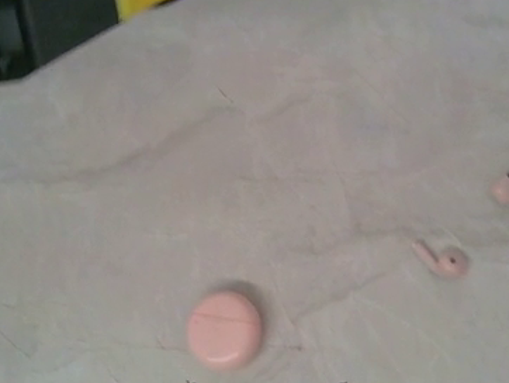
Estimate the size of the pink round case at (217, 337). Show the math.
True span: about 4.7 cm
Endpoints: (197, 358), (252, 303)
Apparent span = sqrt((252 - 197)^2 + (358 - 303)^2) = 78 px
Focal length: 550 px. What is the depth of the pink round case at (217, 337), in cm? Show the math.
Distance = focal length * true span / apparent span = 550 * 4.7 / 78 = 33.1 cm
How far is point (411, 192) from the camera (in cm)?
34.8
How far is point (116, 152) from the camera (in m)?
0.447
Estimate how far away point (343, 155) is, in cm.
37.3
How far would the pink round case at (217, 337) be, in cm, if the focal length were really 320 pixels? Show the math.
Distance = focal length * true span / apparent span = 320 * 4.7 / 78 = 19.3 cm
